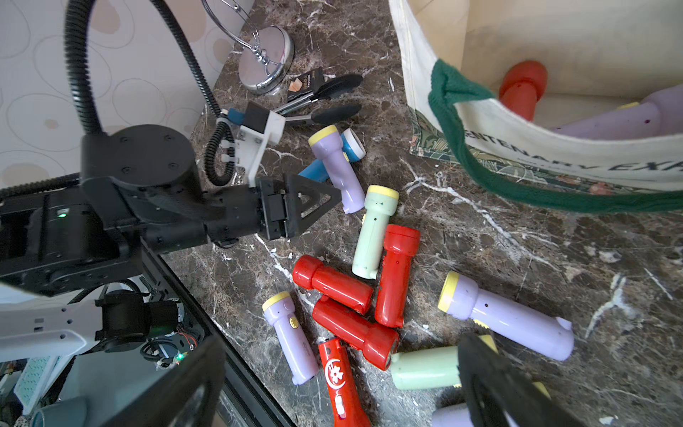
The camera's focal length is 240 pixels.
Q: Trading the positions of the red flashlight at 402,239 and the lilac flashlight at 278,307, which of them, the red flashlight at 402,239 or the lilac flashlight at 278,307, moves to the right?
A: The lilac flashlight.
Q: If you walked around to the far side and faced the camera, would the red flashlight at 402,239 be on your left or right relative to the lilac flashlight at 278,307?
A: Left.
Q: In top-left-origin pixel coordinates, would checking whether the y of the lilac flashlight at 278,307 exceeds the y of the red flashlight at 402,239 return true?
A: Yes.
